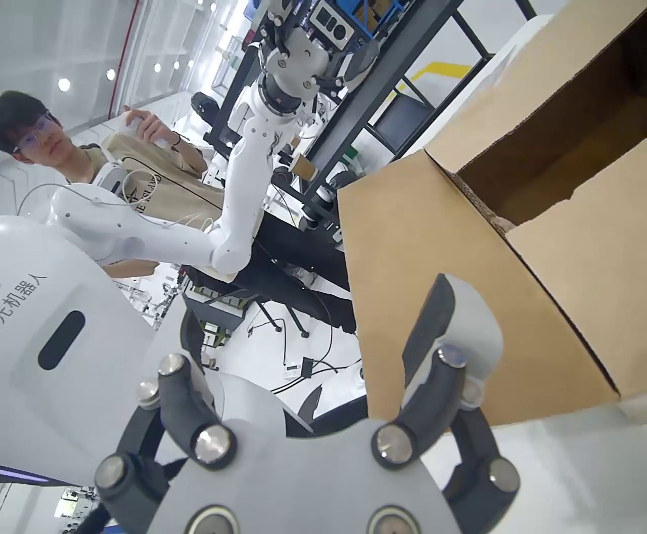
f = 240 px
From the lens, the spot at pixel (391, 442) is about six centimetres away.
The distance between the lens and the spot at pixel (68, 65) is two hundred seventy-six centimetres.
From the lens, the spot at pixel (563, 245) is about fourteen centimetres away.
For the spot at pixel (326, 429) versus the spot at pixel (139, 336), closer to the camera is the spot at pixel (139, 336).
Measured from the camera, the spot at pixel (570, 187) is twenty-eight centimetres away.
